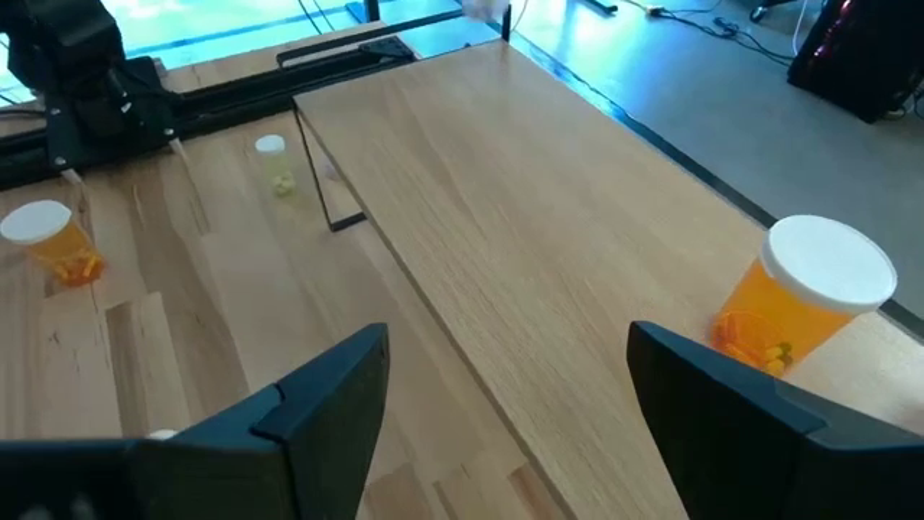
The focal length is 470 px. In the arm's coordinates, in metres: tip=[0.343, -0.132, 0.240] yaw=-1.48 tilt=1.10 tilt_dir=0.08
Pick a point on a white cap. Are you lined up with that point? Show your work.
White cap: pixel (829, 265)
Where the gripper would land if it went straight down: (492, 483)
Error right in the picture ≈ 0.125 m
Error up in the picture ≈ 0.057 m
Picture right, in the arm's axes = (cos(yaw), sin(yaw)) = (cos(-1.48), sin(-1.48)) = (0.091, -0.996)
Picture up, in the arm's axes = (-sin(yaw), cos(yaw)) = (0.996, 0.091)
Move = error right × picture right + error up × picture up = 0.125 × (0.091, -0.996) + 0.057 × (0.996, 0.091) = (0.068, -0.119) m
New position = tip + move = (0.343, -0.132) + (0.068, -0.119) = (0.411, -0.251) m
Length of the move = √(0.068² + (-0.119)²) = 0.137 m
Lined up (within 0.02 m)? 0.137 ≥ 0.02, so no
